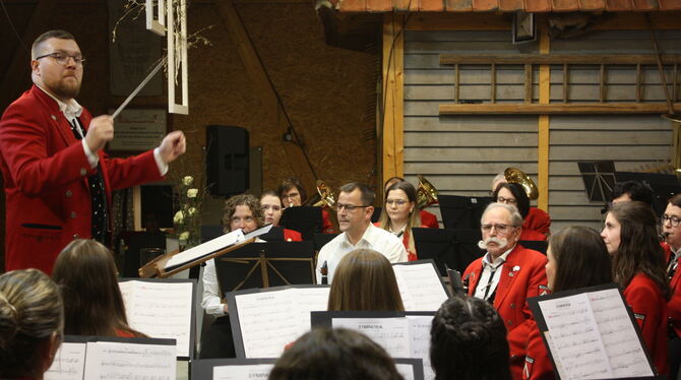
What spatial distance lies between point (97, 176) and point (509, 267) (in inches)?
85.0

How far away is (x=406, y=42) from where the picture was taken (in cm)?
784

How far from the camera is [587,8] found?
7.43m

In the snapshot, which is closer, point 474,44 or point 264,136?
point 474,44

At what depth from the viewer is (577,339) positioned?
2846 mm

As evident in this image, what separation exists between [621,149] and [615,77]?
0.72 m

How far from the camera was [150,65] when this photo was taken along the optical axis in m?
10.7

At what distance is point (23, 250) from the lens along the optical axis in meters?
3.03

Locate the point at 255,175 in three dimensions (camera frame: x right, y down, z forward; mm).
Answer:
(-1155, -201, 10891)

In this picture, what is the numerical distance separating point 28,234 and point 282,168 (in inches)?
314

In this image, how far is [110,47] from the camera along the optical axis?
1073 centimetres

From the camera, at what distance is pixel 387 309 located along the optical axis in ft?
9.67

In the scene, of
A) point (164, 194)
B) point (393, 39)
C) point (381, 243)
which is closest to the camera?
point (381, 243)

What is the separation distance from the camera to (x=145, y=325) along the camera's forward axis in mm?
3330

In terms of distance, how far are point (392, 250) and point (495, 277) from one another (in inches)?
36.4

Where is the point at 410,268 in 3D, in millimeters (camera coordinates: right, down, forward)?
(320, 361, 3672)

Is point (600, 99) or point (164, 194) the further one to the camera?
point (164, 194)

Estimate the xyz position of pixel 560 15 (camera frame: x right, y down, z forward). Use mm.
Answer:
(2095, -1659, 7617)

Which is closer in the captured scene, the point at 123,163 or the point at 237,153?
the point at 123,163

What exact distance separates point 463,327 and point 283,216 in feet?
15.4

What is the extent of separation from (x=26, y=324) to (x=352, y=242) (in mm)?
3375

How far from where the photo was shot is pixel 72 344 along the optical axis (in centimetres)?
248

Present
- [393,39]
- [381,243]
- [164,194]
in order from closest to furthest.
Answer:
[381,243]
[393,39]
[164,194]
